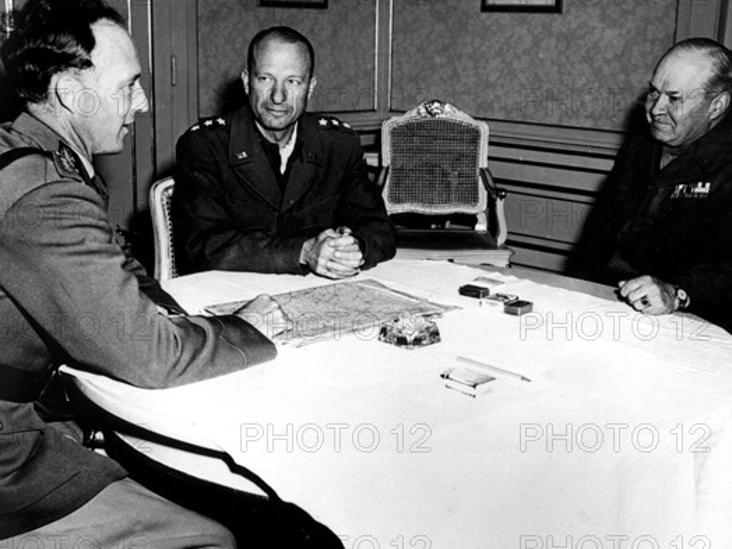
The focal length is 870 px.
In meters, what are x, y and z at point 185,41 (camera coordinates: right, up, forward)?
(-1.04, 1.34, 5.01)

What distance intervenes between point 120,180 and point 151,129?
34 cm

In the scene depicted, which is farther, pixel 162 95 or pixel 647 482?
pixel 162 95

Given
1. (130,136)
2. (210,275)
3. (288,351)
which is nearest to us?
(288,351)

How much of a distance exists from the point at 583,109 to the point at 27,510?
4.42 meters

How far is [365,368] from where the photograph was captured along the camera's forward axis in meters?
1.77

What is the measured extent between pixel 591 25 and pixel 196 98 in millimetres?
2395

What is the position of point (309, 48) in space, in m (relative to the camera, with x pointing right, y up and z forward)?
(-0.20, 0.81, 3.11)

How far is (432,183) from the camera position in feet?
16.8

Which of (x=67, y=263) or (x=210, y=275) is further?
(x=210, y=275)

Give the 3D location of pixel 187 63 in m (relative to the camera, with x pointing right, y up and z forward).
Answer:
(-1.03, 1.22, 5.04)

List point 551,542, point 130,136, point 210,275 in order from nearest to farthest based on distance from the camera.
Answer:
point 551,542 < point 210,275 < point 130,136

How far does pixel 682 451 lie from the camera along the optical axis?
1502 millimetres

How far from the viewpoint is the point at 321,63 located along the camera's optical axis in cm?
574

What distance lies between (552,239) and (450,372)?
4.05 meters

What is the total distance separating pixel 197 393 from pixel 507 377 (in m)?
0.61

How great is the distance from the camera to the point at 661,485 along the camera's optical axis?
4.85 ft

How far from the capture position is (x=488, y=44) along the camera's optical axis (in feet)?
18.6

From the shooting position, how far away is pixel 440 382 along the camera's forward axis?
170 cm

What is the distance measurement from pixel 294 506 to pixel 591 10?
4.41m

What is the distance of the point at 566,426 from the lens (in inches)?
60.0

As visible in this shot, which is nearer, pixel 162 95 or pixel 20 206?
pixel 20 206

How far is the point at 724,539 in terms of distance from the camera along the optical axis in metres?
1.61
